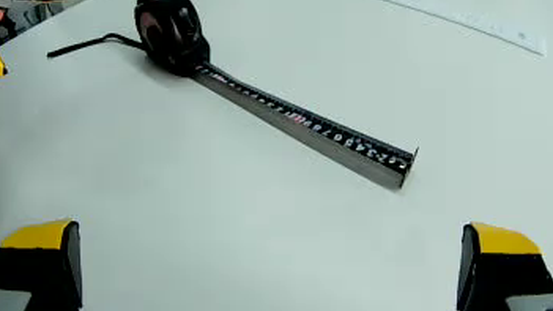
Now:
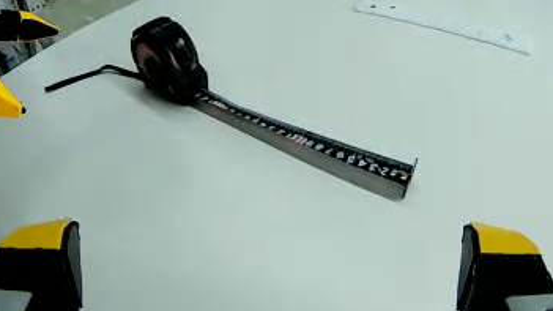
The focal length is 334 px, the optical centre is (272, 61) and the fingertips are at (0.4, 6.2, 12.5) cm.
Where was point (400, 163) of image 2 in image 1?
[400, 151]
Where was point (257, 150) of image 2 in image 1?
[256, 128]
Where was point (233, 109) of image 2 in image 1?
[233, 83]
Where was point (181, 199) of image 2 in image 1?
[173, 172]
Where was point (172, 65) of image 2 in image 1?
[174, 35]
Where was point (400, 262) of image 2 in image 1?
[393, 256]
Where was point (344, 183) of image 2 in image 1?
[342, 168]
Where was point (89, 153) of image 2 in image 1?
[84, 121]
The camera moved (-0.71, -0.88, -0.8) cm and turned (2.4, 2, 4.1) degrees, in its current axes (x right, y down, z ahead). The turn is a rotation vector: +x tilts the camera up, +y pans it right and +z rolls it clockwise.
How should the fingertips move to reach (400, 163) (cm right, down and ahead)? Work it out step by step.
Same point in image 1: (400, 151)
Lens distortion: too large to triangulate
Depth ~ 23.2 cm
Right of the camera ~ 9.8 cm
Down from the camera ~ 7.7 cm
Offset = (right, down, depth) - fingertips = (9.8, 7.7, 23.2) - (0.4, 6.2, 12.5) = (9.4, 1.5, 10.7) cm
If I closed now, would that point be between the fingertips? no
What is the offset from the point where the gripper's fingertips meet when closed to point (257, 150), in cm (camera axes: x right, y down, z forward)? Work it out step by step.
Same point in image 1: (256, 128)
Lens distortion: small
Without the rotation = (256, 128) rotated by (-2.4, -2, -4.1) degrees = (249, 144)
Shift in x = 249 - 257 = -8 px, too small to triangulate
Depth ~ 27.1 cm
Right of the camera ~ -1.2 cm
Down from the camera ~ 7.4 cm
Offset = (right, down, depth) - fingertips = (-1.2, 7.4, 27.1) - (0.4, 6.2, 12.5) = (-1.6, 1.2, 14.6) cm
If I closed now, would that point be between the fingertips? no
